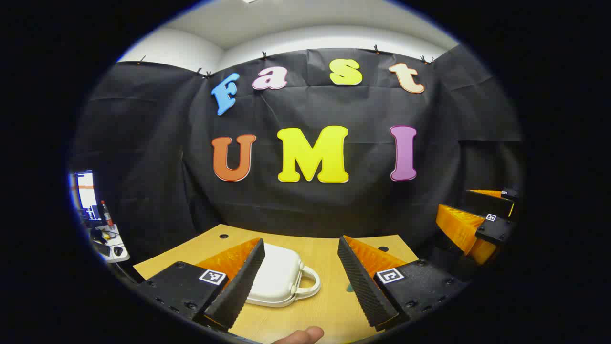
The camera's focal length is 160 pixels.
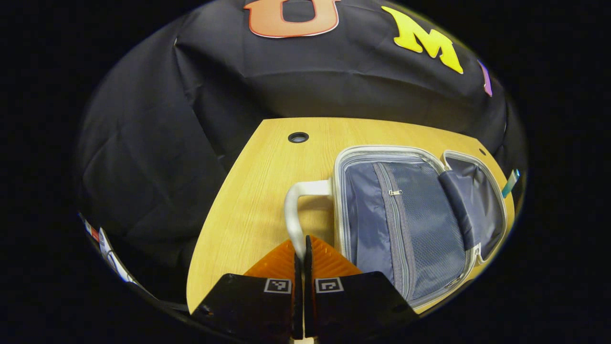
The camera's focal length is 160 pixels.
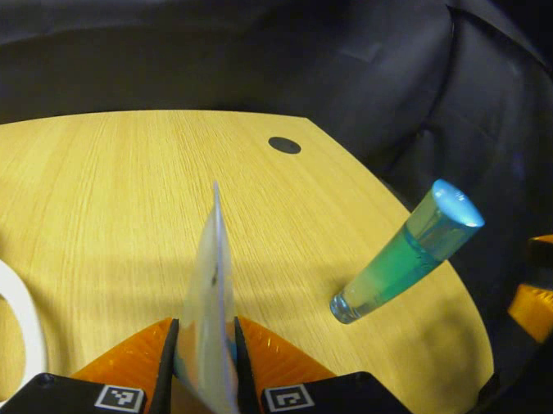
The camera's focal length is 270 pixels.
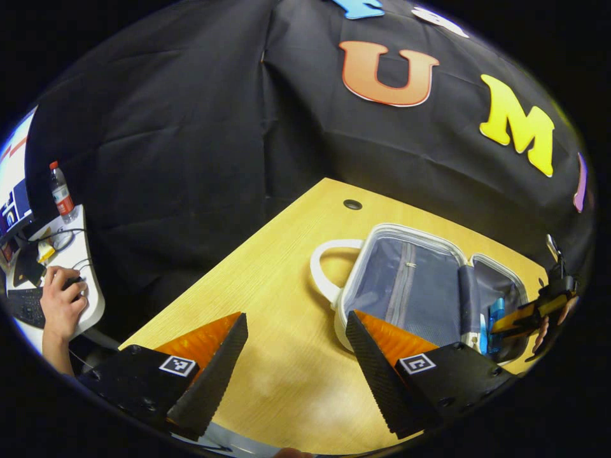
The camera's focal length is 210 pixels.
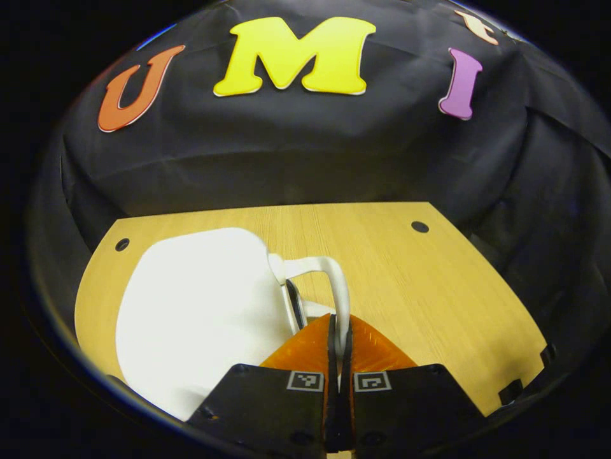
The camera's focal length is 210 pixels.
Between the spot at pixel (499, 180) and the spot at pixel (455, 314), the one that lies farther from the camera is the spot at pixel (499, 180).
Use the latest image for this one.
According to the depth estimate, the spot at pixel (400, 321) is 27.1 cm from the camera.
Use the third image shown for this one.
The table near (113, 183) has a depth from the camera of 23.5 cm.
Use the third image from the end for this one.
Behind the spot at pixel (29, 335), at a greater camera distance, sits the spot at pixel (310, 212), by 22.2 cm.
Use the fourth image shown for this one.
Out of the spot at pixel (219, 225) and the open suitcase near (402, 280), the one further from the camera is the spot at pixel (219, 225).
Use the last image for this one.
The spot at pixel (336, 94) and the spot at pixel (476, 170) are 51.2 cm apart.
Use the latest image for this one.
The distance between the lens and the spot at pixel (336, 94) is 33.9 cm.
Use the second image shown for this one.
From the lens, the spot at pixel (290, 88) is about 37.0 cm away.
